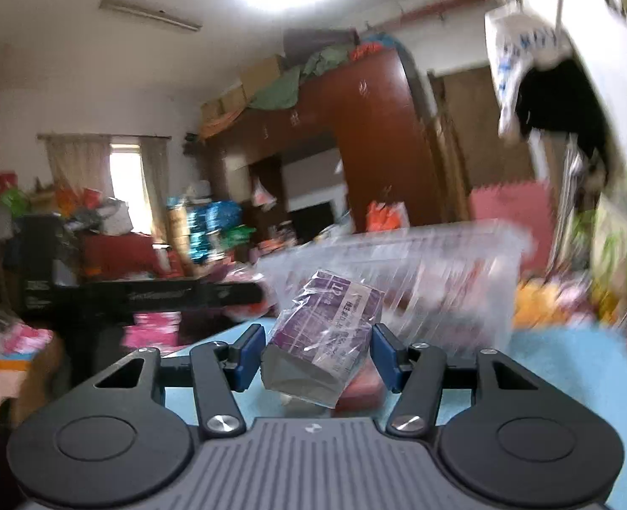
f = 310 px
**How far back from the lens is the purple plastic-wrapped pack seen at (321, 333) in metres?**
Along the camera's viewing axis, the purple plastic-wrapped pack seen at (321, 333) is 0.13 m out.

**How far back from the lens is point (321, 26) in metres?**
Along the camera's viewing axis, point (321, 26) is 2.79 m out.

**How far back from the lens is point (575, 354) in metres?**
Along the camera's viewing axis, point (575, 354) is 0.21 m out.

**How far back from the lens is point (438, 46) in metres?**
Along the camera's viewing axis, point (438, 46) is 2.40 m out.

